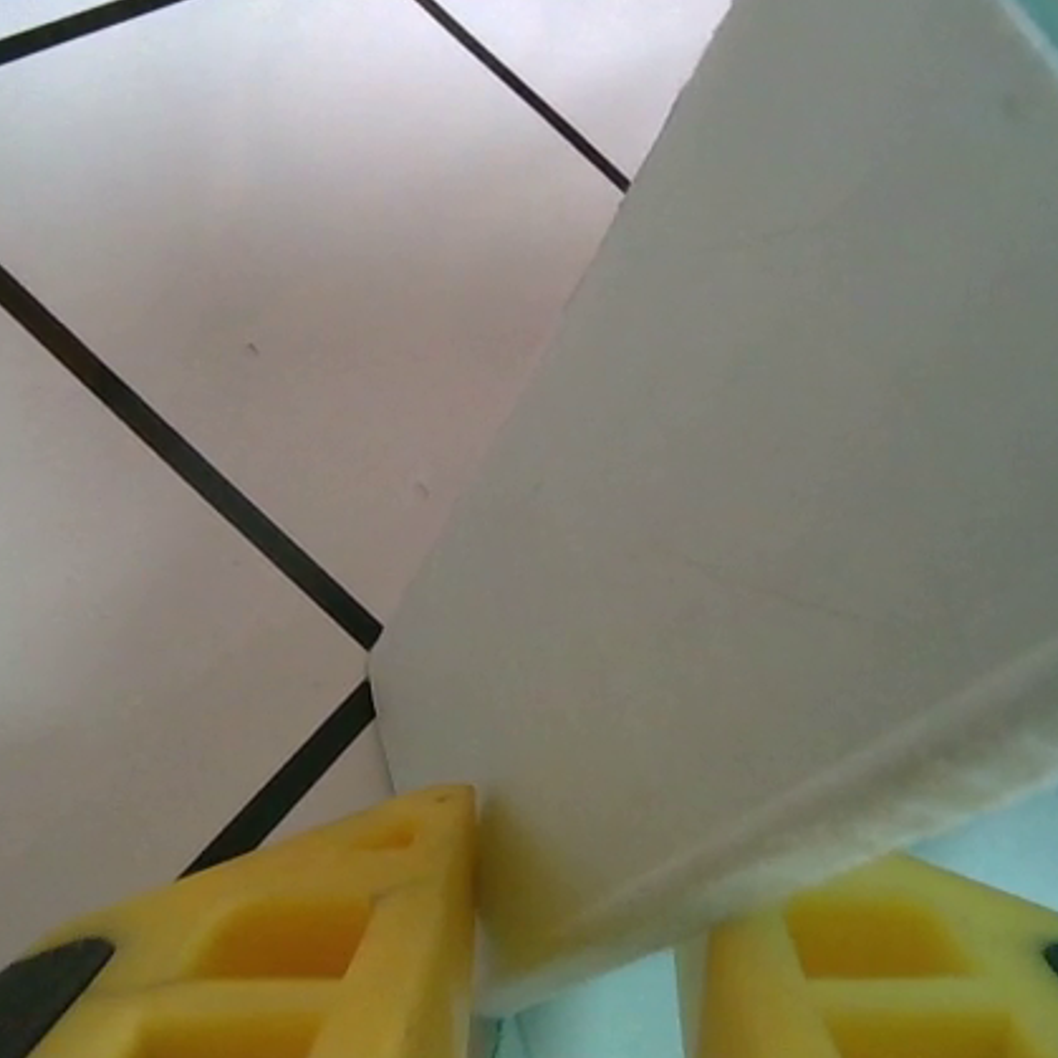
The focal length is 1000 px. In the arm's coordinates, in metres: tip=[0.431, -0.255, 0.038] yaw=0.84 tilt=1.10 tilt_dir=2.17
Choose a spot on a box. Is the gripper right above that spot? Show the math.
Box: at (895, 417)
Where the gripper would land: (476, 886)
Offset right in the image ≈ -0.010 m (measured parallel to the ground, though from here the point appears right of the landing spot)
Offset up in the image ≈ 0.006 m
Image right, in the arm's axes = (cos(yaw), sin(yaw)) = (cos(0.84), sin(0.84)) = (0.667, 0.745)
Image up, in the arm's axes = (-sin(yaw), cos(yaw)) = (-0.745, 0.667)
Move = offset right × image right + offset up × image up = -0.010 × (0.667, 0.745) + 0.006 × (-0.745, 0.667) = (-0.011, -0.003) m
Target = tip + move = (0.431, -0.255) + (-0.011, -0.003) = (0.420, -0.258) m
Distance to move = √((-0.011)² + (-0.003)²) = 0.011 m
Lined up (within 0.02 m)? 0.011 < 0.02, so yes
